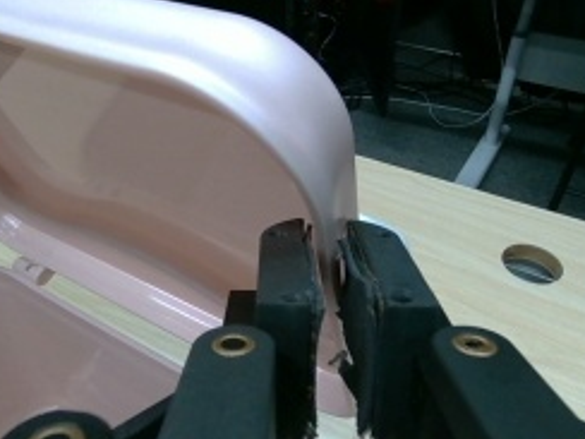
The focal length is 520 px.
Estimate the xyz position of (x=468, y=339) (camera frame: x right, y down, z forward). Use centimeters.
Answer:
(2.4, 1.6, 7.0)

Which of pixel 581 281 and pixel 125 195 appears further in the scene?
pixel 581 281

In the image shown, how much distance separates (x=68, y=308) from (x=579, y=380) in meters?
0.336

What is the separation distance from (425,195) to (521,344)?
0.186 m

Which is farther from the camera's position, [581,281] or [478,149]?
[478,149]

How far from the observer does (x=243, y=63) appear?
0.086 m

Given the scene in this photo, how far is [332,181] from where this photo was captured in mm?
96

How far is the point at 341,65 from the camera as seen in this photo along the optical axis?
6.710 ft

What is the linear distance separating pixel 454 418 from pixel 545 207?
163.6 cm

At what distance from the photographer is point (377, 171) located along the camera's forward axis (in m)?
0.559

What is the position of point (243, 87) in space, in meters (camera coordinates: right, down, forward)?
(-0.008, -0.021, 0.085)

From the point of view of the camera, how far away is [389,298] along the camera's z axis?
0.076 meters

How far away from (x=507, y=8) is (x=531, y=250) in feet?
4.841

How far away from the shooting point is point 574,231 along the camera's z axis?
486 mm

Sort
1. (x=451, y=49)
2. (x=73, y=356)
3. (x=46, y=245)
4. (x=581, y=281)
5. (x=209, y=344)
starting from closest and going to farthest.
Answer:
(x=209, y=344) → (x=46, y=245) → (x=73, y=356) → (x=581, y=281) → (x=451, y=49)

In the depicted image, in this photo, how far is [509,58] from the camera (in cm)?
156.4

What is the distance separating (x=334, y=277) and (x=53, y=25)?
0.230 ft

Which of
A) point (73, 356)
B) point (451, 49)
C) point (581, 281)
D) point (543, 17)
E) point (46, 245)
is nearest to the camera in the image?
point (46, 245)

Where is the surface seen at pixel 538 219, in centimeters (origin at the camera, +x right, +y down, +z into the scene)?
(23.3, 0.0, 50.0)

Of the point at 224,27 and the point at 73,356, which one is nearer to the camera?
the point at 224,27

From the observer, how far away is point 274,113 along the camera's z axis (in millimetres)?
86

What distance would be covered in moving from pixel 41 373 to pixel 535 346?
337mm

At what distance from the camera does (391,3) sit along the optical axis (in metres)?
1.566
